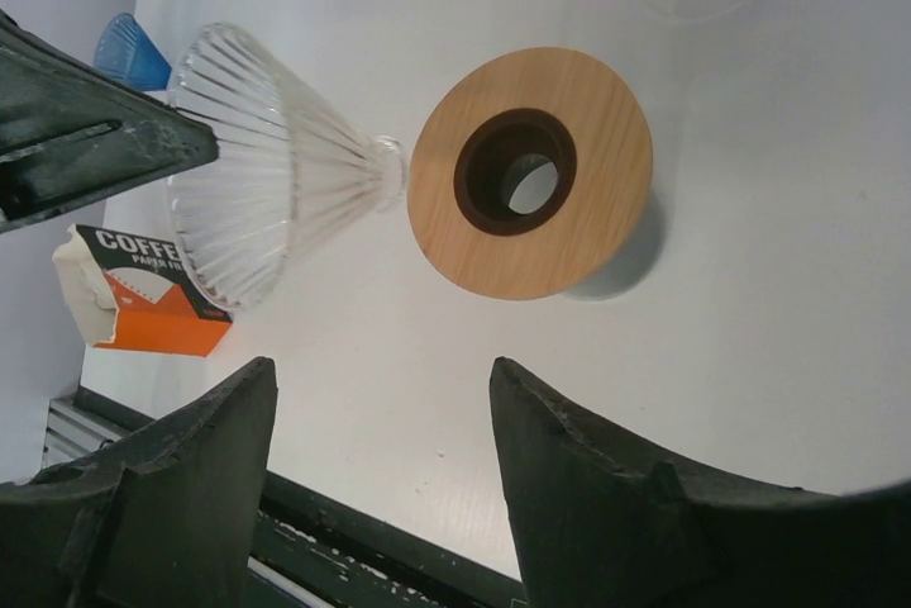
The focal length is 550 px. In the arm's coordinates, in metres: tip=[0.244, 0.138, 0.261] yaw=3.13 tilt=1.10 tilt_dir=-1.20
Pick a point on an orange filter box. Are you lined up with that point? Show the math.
Orange filter box: at (141, 309)
Spot straight below the gripper: (616, 356)
Offset right in the image ≈ -0.388 m
Offset up in the image ≈ 0.040 m
Image right, in the arm's axes = (cos(yaw), sin(yaw)) = (cos(3.13), sin(3.13)) = (-1.000, 0.012)
Image up, in the arm's axes = (-sin(yaw), cos(yaw)) = (-0.012, -1.000)
Move = offset right * image right + offset up * image up = -0.388 * (-1.000, 0.012) + 0.040 * (-0.012, -1.000) = (0.388, -0.045) m
New position = tip + move = (0.244, 0.138) + (0.388, -0.045) = (0.632, 0.093) m
Length of the move = sqrt(0.388^2 + (-0.045)^2) = 0.391 m
Lined up (within 0.02 m)? 0.391 >= 0.02, so no
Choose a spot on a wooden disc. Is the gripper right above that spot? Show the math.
Wooden disc: at (513, 256)
Spot straight below the gripper: (616, 356)
Offset right in the image ≈ -0.012 m
Offset up in the image ≈ 0.047 m
Image right, in the arm's axes = (cos(yaw), sin(yaw)) = (cos(3.13), sin(3.13)) = (-1.000, 0.012)
Image up, in the arm's axes = (-sin(yaw), cos(yaw)) = (-0.012, -1.000)
Move = offset right * image right + offset up * image up = -0.012 * (-1.000, 0.012) + 0.047 * (-0.012, -1.000) = (0.011, -0.047) m
New position = tip + move = (0.244, 0.138) + (0.011, -0.047) = (0.255, 0.091) m
Length of the move = sqrt(0.011^2 + (-0.047)^2) = 0.048 m
Lined up (within 0.02 m)? 0.048 >= 0.02, so no
